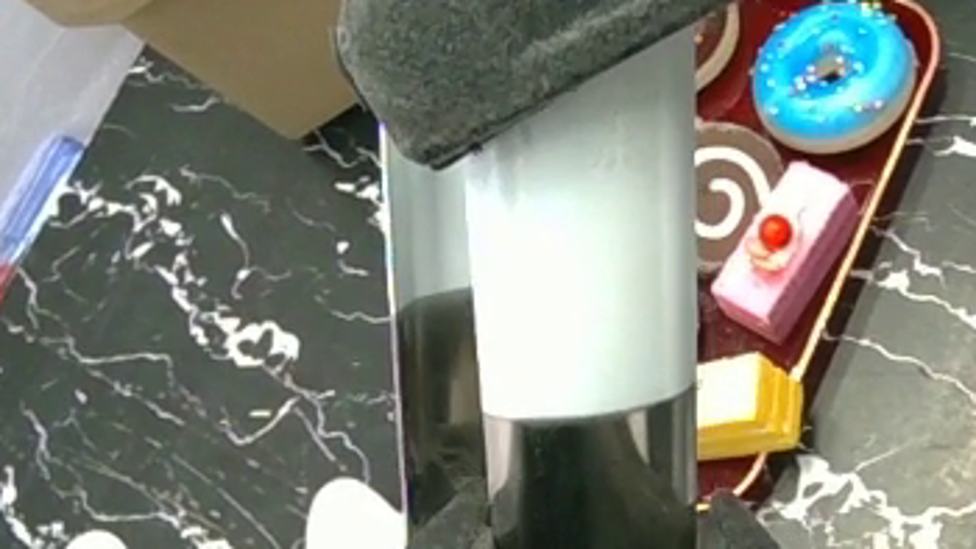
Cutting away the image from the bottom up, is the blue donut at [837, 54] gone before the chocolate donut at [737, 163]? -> no
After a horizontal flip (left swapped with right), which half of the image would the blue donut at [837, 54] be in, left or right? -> left
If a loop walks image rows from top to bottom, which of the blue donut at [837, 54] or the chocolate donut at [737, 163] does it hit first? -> the blue donut
